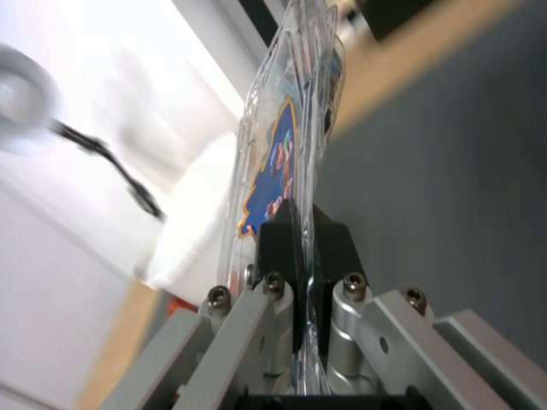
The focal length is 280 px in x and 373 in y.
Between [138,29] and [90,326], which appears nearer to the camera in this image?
[138,29]

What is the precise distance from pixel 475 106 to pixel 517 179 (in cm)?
10.5

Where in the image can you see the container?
(285, 143)

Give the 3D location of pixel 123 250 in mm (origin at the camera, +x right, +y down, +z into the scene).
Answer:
(-642, 136, 1170)

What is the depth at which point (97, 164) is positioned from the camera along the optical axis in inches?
36.27

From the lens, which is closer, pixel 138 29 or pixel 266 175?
pixel 266 175

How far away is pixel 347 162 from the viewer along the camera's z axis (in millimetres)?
450

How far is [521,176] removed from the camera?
0.802 ft

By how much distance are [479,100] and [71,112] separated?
0.985 metres

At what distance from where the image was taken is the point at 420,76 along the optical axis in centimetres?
43.1

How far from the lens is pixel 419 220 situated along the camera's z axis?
294 mm

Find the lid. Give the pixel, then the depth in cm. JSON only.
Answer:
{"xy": [271, 176], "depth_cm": 16.1}

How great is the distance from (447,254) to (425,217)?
0.044 meters

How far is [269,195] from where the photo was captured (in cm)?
15.7

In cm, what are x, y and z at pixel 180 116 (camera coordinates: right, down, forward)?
(-25.7, -18.7, 75.3)

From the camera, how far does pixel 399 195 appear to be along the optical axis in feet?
1.095

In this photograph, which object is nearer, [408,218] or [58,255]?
[408,218]

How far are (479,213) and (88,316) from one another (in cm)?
135.0

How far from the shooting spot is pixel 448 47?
0.417m
